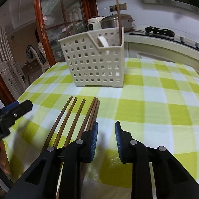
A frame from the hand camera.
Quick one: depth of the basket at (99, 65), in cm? 20.9
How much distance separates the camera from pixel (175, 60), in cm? 33.4
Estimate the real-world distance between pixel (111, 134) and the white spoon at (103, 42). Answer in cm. 21.6
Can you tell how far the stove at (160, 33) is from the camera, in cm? 43.4
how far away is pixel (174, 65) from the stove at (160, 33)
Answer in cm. 35.8
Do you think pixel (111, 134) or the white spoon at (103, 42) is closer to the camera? pixel (111, 134)
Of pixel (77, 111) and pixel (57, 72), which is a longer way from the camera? pixel (57, 72)
